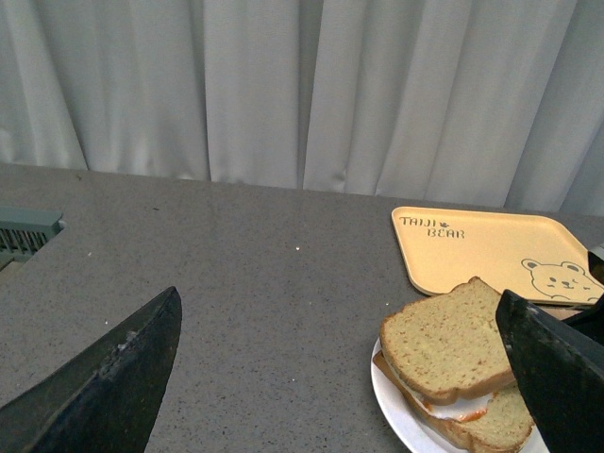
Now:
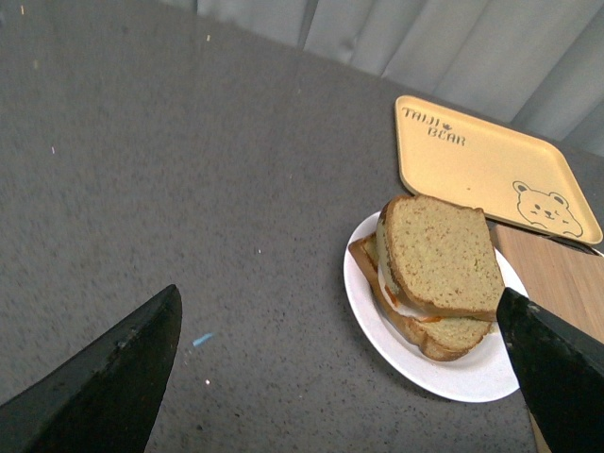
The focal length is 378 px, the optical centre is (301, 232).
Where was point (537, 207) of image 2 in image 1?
[553, 279]
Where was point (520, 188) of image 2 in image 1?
[530, 265]
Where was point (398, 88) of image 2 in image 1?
[391, 201]
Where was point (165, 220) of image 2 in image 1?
[205, 367]
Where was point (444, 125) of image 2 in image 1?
[442, 224]
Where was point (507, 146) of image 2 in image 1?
[506, 229]
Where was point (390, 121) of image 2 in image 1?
[391, 232]
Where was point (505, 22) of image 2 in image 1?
[465, 131]
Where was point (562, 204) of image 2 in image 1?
[578, 271]
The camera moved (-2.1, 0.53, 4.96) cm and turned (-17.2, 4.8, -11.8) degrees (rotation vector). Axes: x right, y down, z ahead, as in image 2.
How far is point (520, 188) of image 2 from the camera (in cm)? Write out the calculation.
Match in image 1: (530, 265)
Lens distortion: small
With the camera's turn undone = (530, 265) rotated by (17.2, -4.8, 11.8) degrees = (489, 194)
Parallax in x = 489 - 520 = -31 px
Pixels from centre = 489 - 301 = 188 px
Depth = (focal length × move right - pixels from centre × move ahead) / parallax = (378 × (-2.1) - 188 × 4.96) / (-31) = (-793.8 - 932.48) / (-31) = -1726.28 / (-31) = 55.7 cm
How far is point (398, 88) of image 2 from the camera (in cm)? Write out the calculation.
Match in image 1: (391, 201)
Lens distortion: small
With the camera's turn undone = (391, 201) rotated by (17.2, -4.8, 11.8) degrees = (380, 100)
Parallax in x = 380 - 398 = -18 px
Pixels from centre = 380 - 301 = 79 px
Depth = (focal length × move right - pixels from centre × move ahead) / parallax = (378 × (-2.1) - 79 × 4.96) / (-18) = (-793.8 - 391.84) / (-18) = -1185.64 / (-18) = 65.9 cm
